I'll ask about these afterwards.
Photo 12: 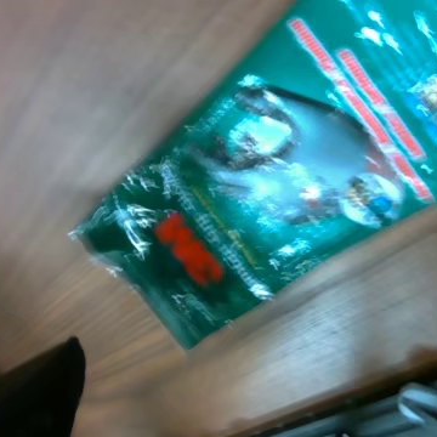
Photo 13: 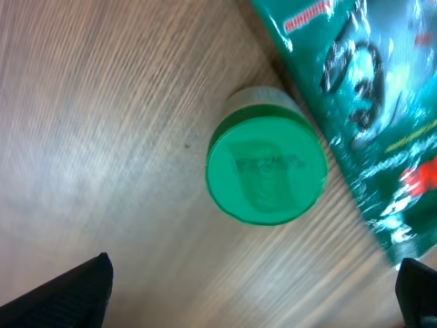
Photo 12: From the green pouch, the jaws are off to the left as seen in the photo.
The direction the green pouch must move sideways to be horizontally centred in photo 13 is left.
